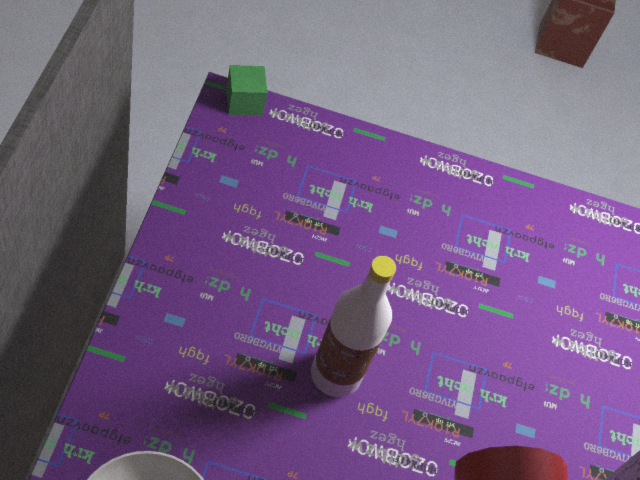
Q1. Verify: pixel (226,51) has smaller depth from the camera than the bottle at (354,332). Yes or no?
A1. no

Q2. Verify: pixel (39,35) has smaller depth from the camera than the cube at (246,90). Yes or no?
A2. no

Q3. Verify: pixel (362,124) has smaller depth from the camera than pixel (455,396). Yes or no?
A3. no

